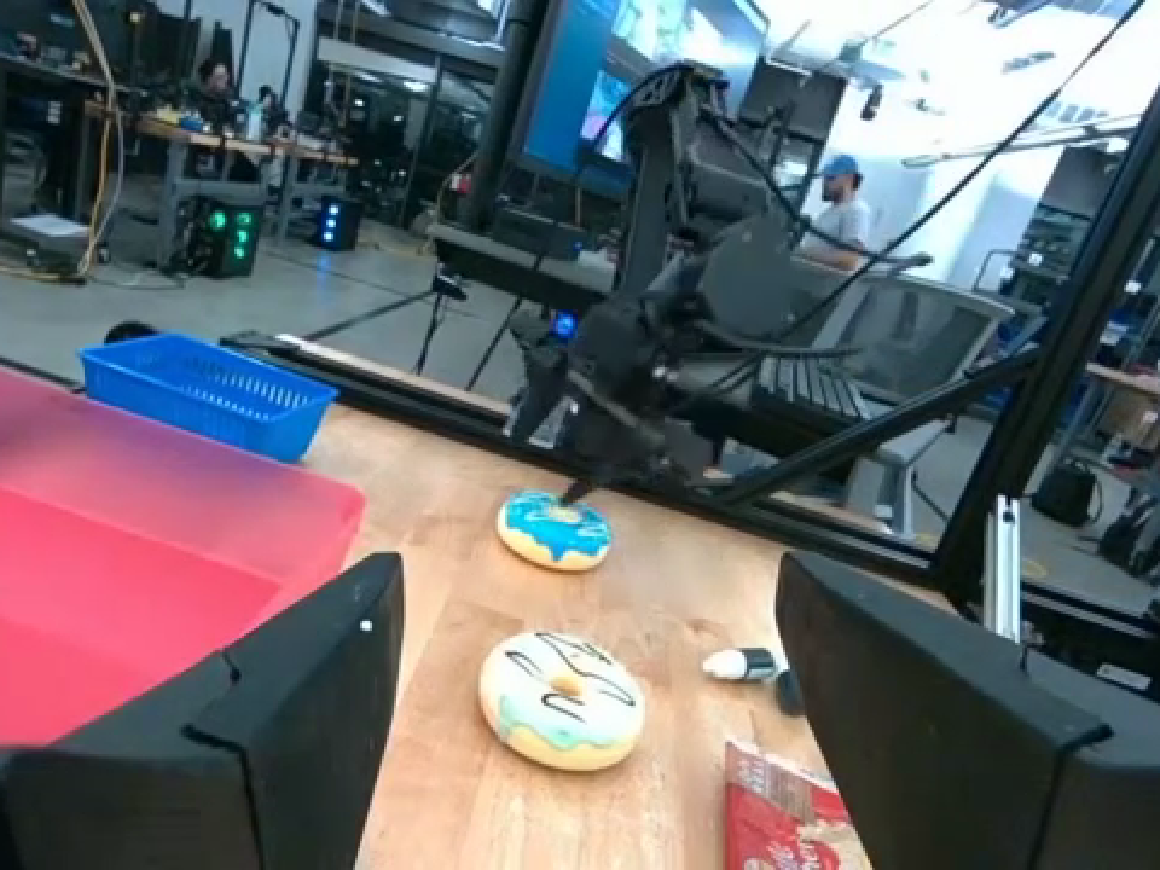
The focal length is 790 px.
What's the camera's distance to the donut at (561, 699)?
36.8 cm
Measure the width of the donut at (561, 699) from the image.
8.0 cm
